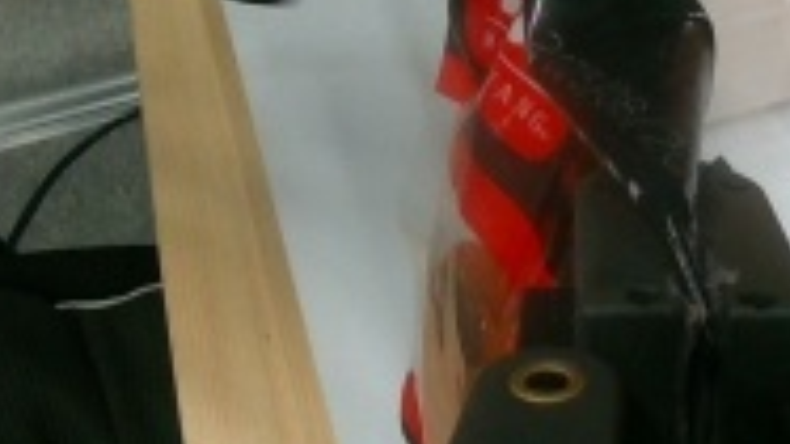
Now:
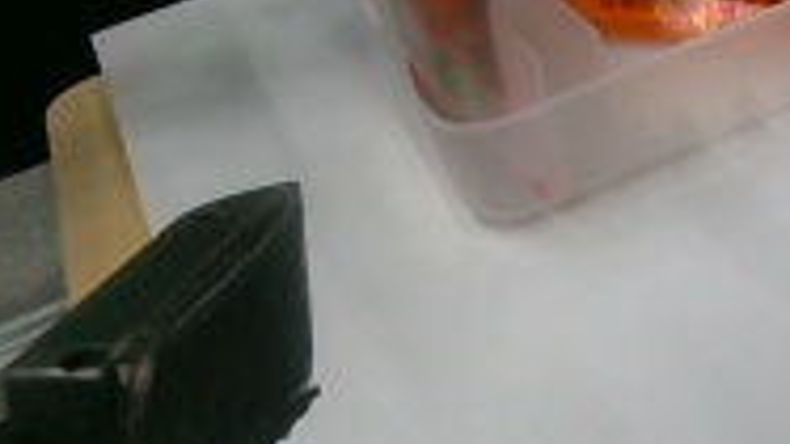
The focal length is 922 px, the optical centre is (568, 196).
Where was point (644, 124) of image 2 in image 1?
out of view
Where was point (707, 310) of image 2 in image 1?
out of view
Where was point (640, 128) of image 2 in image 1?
out of view
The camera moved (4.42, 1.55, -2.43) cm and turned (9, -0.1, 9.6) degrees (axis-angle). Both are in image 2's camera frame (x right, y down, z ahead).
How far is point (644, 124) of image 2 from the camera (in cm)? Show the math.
Match in image 1: out of view, so can't triangulate
Depth ≈ 32.0 cm
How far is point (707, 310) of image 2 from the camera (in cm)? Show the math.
Match in image 1: out of view, so can't triangulate
Depth ≈ 28.3 cm
